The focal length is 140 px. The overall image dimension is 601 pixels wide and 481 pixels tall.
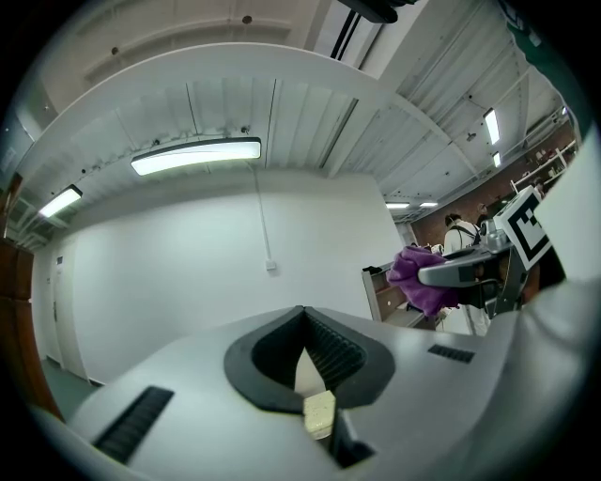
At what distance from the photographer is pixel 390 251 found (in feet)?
5.657

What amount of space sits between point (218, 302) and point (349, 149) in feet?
6.683

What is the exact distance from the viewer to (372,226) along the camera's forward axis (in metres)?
1.753

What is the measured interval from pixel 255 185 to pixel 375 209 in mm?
1638

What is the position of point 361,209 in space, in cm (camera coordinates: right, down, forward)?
(82.2, -39.7, 179.4)

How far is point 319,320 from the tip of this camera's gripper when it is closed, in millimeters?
23

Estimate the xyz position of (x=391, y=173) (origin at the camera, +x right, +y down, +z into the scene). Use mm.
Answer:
(1702, -1218, 2237)

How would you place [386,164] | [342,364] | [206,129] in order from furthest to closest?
1. [386,164]
2. [206,129]
3. [342,364]

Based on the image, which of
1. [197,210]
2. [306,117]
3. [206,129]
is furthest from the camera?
[197,210]

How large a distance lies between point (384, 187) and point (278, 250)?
269.6cm

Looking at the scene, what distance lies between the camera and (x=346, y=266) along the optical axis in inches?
57.84

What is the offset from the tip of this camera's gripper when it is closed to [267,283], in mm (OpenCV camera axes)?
(-302, 350, 1111)

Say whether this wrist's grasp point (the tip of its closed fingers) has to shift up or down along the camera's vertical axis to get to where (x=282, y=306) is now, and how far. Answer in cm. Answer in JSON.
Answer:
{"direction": "down", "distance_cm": 55.8}

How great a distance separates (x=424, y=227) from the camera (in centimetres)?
464.6

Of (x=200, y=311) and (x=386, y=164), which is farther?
(x=386, y=164)

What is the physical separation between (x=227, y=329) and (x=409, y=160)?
10.018 feet

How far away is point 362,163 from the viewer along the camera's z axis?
1.916m

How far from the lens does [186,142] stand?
972 mm

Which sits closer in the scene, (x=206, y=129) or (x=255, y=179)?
(x=206, y=129)

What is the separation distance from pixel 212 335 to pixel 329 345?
7.0 centimetres

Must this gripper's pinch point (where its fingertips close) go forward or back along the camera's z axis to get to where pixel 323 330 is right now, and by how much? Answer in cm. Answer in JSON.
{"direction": "back", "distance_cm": 2.8}

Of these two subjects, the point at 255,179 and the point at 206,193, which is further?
the point at 255,179

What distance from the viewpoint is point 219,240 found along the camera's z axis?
122.4 centimetres

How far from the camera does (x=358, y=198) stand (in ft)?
6.057

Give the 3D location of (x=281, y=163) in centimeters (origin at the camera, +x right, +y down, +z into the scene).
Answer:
(-23.3, -93.4, 164.1)

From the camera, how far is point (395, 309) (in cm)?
141.4

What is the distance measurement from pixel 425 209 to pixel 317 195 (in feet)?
17.944
